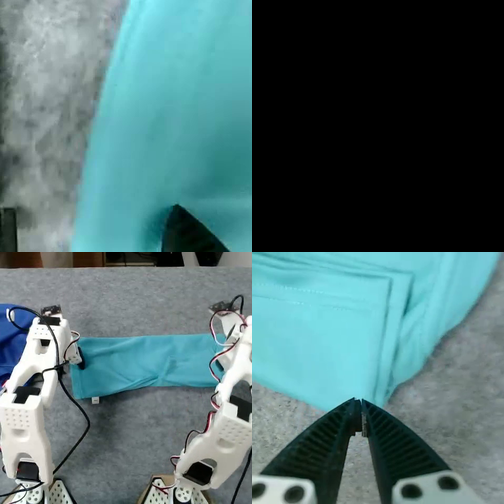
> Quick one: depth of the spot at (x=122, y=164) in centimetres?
11.4 centimetres.
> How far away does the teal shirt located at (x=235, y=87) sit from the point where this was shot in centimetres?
Close to 11.0 centimetres.
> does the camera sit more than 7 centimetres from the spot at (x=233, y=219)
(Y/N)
Y
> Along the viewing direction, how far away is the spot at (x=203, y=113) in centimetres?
11.2 centimetres from the camera.
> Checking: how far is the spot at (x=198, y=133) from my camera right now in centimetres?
About 11.4 centimetres from the camera.
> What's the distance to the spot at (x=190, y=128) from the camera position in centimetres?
Roughly 11.3 centimetres.
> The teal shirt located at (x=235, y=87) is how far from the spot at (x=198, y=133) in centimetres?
~1.3 centimetres
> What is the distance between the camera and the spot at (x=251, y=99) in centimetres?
About 11.2 centimetres.
